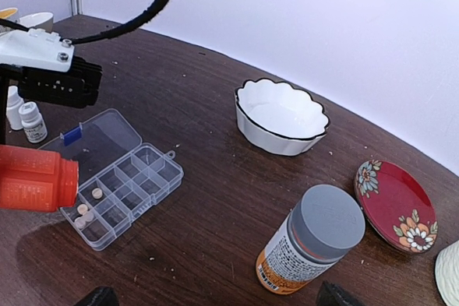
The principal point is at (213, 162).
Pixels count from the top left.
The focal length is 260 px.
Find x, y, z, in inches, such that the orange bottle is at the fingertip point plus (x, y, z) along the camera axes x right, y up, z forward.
(-5.4, 1.6, 3.2)
